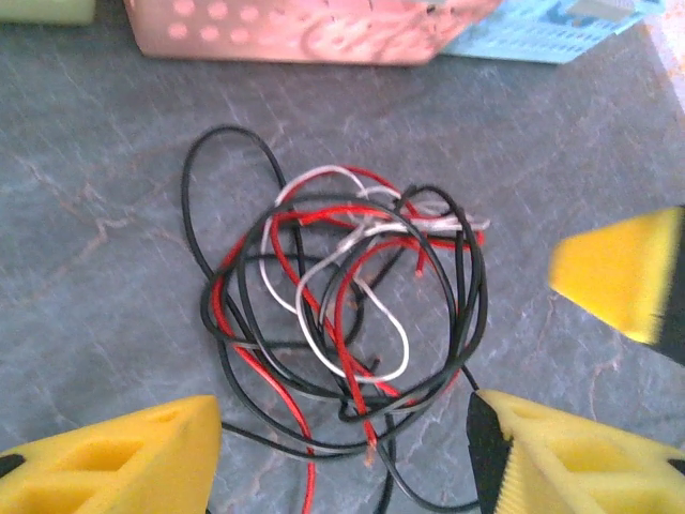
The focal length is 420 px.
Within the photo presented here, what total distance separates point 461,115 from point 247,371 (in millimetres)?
241

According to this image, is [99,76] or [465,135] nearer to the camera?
[99,76]

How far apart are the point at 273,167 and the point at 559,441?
0.182 meters

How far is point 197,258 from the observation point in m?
0.188

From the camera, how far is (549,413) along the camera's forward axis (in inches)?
3.04

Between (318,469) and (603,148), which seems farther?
(603,148)

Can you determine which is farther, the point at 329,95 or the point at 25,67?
the point at 329,95

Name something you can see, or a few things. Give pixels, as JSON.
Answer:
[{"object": "cables", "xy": [343, 311]}]

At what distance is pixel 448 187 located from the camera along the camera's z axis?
0.935 feet

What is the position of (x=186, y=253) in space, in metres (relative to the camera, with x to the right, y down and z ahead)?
(-0.067, -0.002, 0.188)

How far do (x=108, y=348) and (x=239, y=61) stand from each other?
161mm

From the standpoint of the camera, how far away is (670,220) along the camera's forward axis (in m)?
0.100

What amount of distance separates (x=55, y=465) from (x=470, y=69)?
360 mm

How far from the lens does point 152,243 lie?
182 millimetres

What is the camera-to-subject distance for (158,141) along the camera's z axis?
0.641ft

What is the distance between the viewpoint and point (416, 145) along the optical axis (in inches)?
11.06

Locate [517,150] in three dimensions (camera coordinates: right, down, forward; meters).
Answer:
(0.145, -0.087, 0.337)

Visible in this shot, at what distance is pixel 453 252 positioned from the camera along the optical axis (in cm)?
27.0
